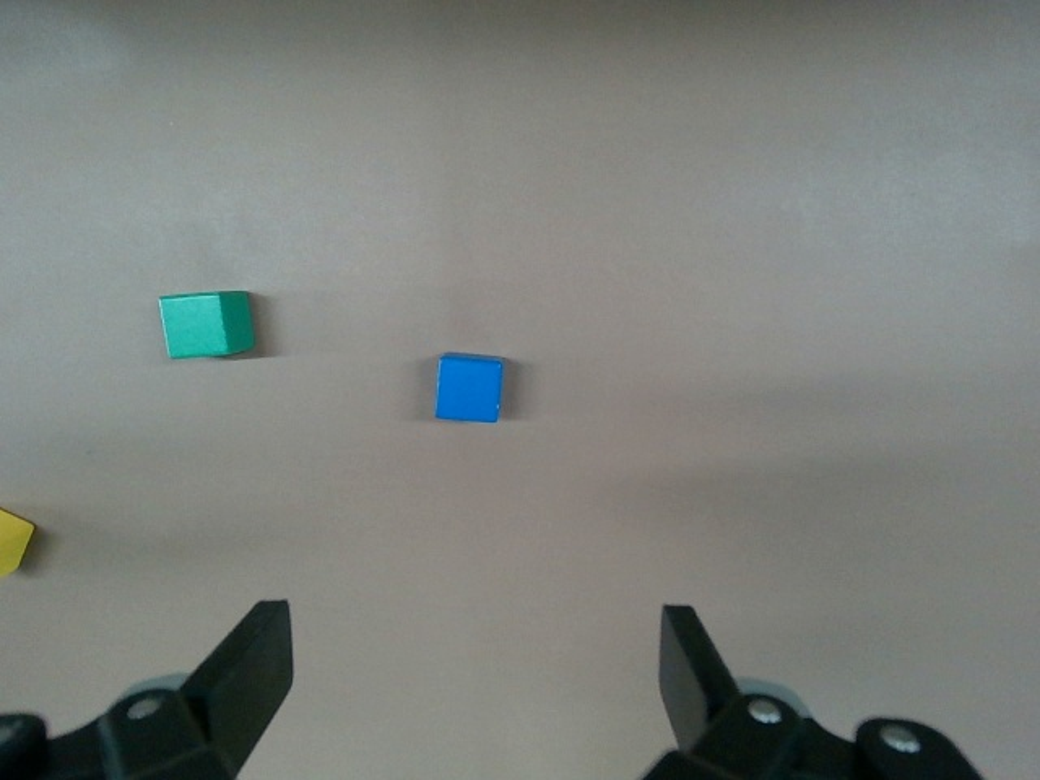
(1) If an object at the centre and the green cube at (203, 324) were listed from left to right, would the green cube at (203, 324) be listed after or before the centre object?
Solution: before
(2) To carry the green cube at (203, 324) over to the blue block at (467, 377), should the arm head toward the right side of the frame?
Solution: yes
